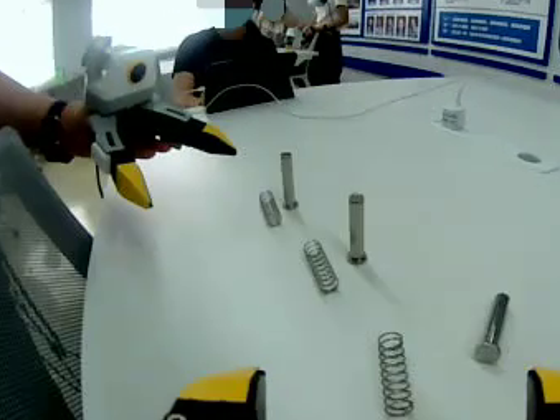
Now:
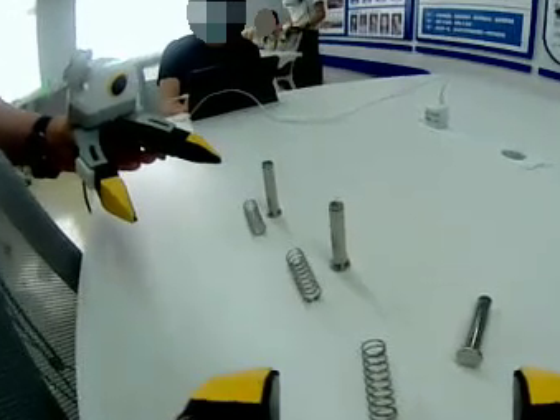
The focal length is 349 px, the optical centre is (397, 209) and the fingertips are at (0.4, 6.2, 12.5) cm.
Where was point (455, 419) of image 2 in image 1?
[469, 415]
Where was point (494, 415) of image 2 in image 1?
[508, 413]
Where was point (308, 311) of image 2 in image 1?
[324, 302]
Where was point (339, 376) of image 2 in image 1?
[352, 369]
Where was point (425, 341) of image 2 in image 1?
[441, 336]
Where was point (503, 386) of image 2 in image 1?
[517, 384]
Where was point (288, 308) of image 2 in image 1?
[303, 299]
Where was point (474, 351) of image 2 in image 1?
[493, 347]
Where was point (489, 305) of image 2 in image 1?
[507, 303]
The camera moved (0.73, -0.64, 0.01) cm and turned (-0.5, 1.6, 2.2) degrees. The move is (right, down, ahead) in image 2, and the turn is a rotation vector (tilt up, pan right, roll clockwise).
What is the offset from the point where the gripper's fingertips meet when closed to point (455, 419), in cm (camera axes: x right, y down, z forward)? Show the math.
In image 1: (469, 415)
Lens distortion: too large to triangulate
Depth ≈ 17.1 cm
Right of the camera ≈ 3.3 cm
Down from the camera ≈ 12.0 cm
From the fingertips = (right, down, depth) − fingertips = (3.3, 12.0, 17.1) − (0.4, 6.2, 12.5) = (2.9, 5.8, 4.6) cm
Between the fingers? no
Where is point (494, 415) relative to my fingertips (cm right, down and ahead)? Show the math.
In image 1: (508, 413)
Lens distortion: too large to triangulate
Depth ≈ 17.2 cm
Right of the camera ≈ 5.7 cm
Down from the camera ≈ 12.0 cm
From the fingertips = (right, down, depth) − fingertips = (5.7, 12.0, 17.2) − (0.4, 6.2, 12.5) = (5.3, 5.8, 4.7) cm
Between the fingers? no
